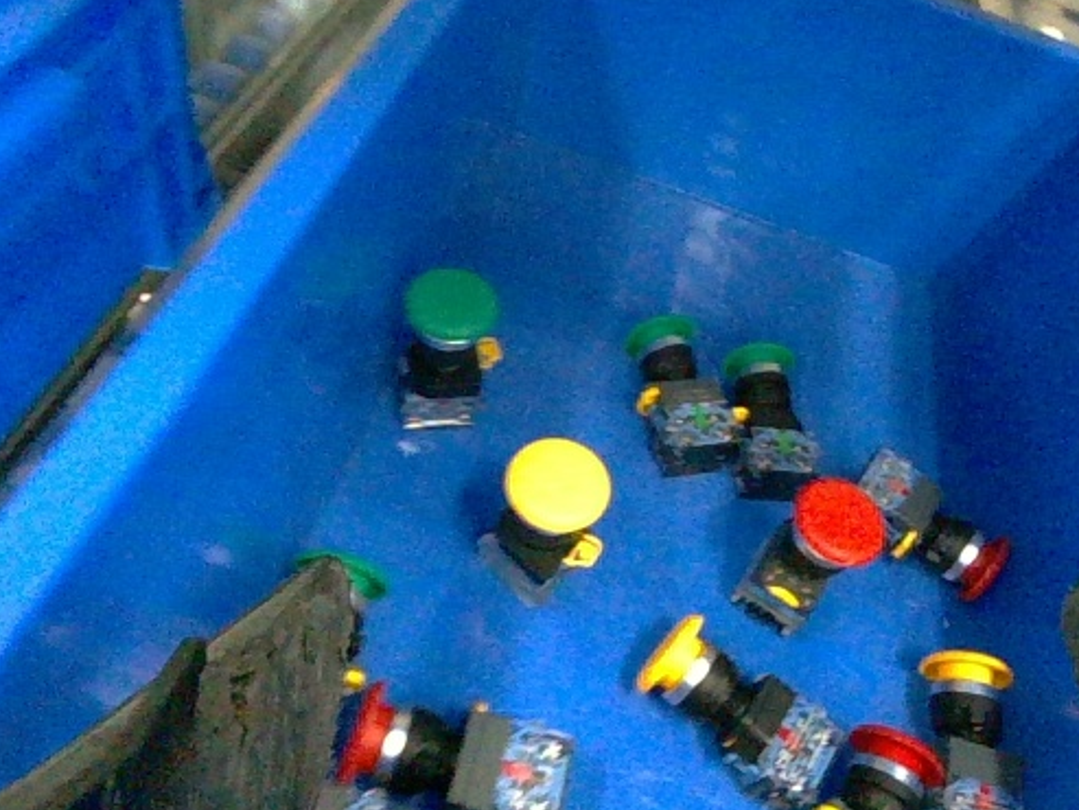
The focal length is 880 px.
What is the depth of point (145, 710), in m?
0.073
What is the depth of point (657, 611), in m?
0.381
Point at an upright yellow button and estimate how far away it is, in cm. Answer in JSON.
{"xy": [559, 487], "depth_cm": 32.3}
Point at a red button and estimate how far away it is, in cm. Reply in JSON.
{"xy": [839, 524], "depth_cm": 35.3}
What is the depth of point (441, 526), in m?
0.376
